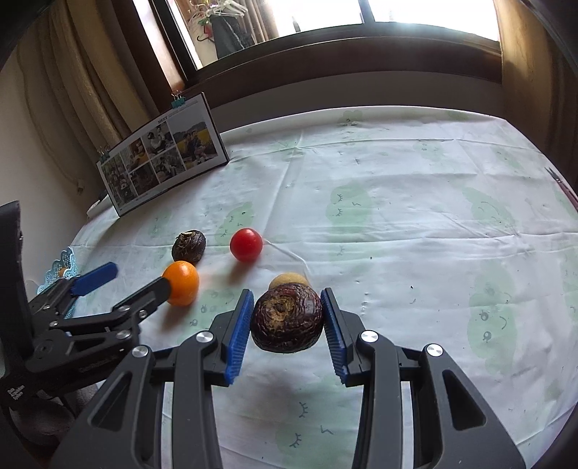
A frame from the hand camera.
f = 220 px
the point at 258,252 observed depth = 19.0 cm
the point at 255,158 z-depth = 34.0 cm
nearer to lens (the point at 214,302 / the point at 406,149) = the point at 214,302
